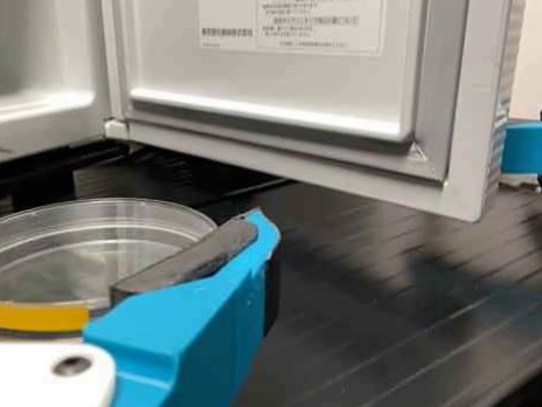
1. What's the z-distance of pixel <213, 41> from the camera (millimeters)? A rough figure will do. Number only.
383
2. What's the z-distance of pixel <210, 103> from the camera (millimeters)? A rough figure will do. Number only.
393
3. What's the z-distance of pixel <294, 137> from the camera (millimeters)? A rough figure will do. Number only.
352
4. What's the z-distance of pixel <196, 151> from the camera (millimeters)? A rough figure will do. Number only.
421
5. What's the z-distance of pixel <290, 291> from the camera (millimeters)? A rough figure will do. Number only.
303
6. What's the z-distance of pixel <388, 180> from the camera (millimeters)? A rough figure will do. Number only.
317
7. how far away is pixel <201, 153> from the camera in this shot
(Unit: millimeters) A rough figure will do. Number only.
418
